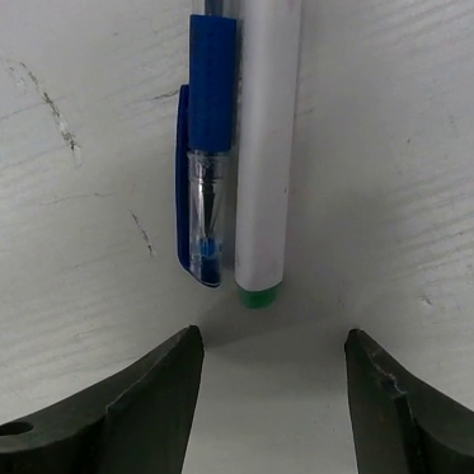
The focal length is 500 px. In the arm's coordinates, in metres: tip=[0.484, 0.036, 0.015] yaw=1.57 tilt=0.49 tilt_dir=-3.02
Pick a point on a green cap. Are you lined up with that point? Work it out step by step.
Green cap: pixel (261, 299)
Where the gripper would land: (273, 338)
Error right in the image ≈ -0.003 m
Error up in the image ≈ 0.015 m
Image right, in the arm's axes = (cos(yaw), sin(yaw)) = (cos(1.57), sin(1.57)) = (0.001, 1.000)
Image up, in the arm's axes = (-sin(yaw), cos(yaw)) = (-1.000, 0.001)
Move = error right * image right + error up * image up = -0.003 * (0.001, 1.000) + 0.015 * (-1.000, 0.001) = (-0.015, -0.003) m
Goal = tip + move = (0.484, 0.036) + (-0.015, -0.003) = (0.469, 0.033) m
Distance to move = sqrt((-0.015)^2 + (-0.003)^2) = 0.015 m
Lined up (within 0.02 m)? 0.015 < 0.02, so yes
